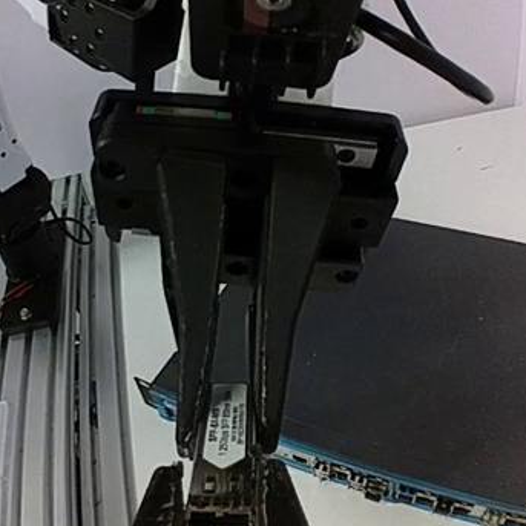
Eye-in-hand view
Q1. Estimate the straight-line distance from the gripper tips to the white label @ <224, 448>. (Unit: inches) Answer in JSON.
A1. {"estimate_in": 0.6}

